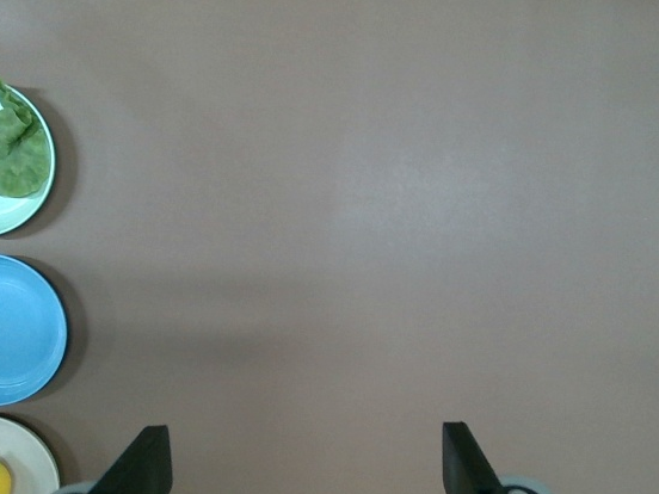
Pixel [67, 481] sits 61.9 cm from the camera.
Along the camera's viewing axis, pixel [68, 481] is 61.9 cm out.
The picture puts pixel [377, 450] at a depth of 61.0 cm.
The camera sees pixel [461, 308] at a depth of 60.2 cm.
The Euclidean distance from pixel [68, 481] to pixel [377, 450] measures 42.2 cm.
